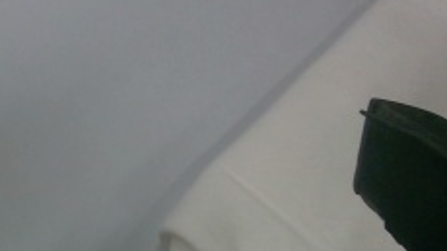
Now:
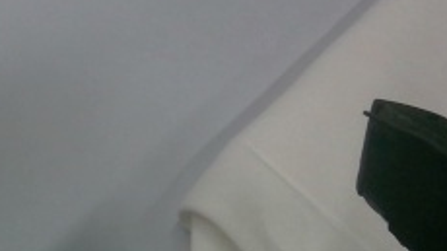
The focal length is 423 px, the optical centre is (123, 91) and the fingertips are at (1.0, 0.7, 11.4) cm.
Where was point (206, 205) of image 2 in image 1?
[184, 226]
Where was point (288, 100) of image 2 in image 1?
[265, 124]
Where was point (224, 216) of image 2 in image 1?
[200, 237]
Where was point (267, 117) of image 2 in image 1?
[244, 141]
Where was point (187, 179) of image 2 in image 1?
[169, 202]
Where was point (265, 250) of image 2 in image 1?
out of view
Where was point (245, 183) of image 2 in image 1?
[222, 205]
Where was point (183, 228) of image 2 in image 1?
[164, 249]
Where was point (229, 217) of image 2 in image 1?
[204, 237]
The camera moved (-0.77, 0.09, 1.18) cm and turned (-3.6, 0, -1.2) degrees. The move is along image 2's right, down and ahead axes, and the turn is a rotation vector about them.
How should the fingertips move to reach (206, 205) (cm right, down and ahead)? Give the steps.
Same point in image 1: (184, 226)
Lens distortion: small
Without the rotation = (184, 226) rotated by (3.6, 0, 1.2) degrees = (180, 198)
Disparity in x = 180 - 206 = -26 px
Pixels from centre = 180 - 123 = 57 px
Depth = (focal length × move right - pixels from centre × move ahead) / disparity = (423 × (-0.77) - 57 × 1.18) / (-26) = (-325.71 - 67.26) / (-26) = -392.97 / (-26) = 15.1 cm
Right of the camera = (x - centre x) × depth / focal length = (206 - 123) × 15.1 / 423 = 3.0 cm
Down from the camera = (y - centre y) × depth / focal length = (205 - 91) × 15.1 / 423 = 4.1 cm
From the fingertips = (right, down, depth) - fingertips = (3.0, 4.1, 15.1) - (1.0, 0.7, 11.4) = (2.0, 3.4, 3.7) cm
Would closing now pinch that exact spot? no
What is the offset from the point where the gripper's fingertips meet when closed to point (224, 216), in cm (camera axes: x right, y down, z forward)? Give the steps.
Same point in image 1: (200, 237)
Lens distortion: small
Without the rotation = (200, 237) rotated by (3.6, 0, 1.2) degrees = (196, 209)
Disparity in x = 196 - 224 = -28 px
Pixels from centre = 196 - 123 = 73 px
Depth = (focal length × move right - pixels from centre × move ahead) / disparity = (423 × (-0.77) - 73 × 1.18) / (-28) = (-325.71 - 86.14) / (-28) = -411.85 / (-28) = 14.7 cm
Right of the camera = (x - centre x) × depth / focal length = (224 - 123) × 14.7 / 423 = 3.5 cm
Down from the camera = (y - centre y) × depth / focal length = (216 - 91) × 14.7 / 423 = 4.3 cm
From the fingertips = (right, down, depth) - fingertips = (3.5, 4.3, 14.7) - (1.0, 0.7, 11.4) = (2.5, 3.6, 3.3) cm
Would closing now pinch that exact spot? no
